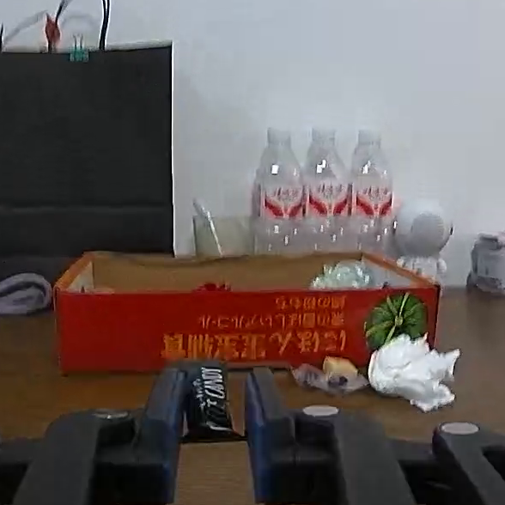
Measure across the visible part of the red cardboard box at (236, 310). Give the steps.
Real size ≈ 31.8 cm
Endpoints: (56, 312), (437, 309)
Size in pixels = √((437 - 56)² + (312 - 309)²) = 381 px
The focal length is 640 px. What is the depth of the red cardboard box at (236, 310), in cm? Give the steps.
Distance = focal length × real size / size in pixels = 640 × 31.8 / 381 = 53.4 cm
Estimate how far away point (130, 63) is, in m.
0.763
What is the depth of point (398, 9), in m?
0.871
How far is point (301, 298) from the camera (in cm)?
51.3
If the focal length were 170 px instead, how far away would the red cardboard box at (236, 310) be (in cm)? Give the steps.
Distance = focal length × real size / size in pixels = 170 × 31.8 / 381 = 14.2 cm
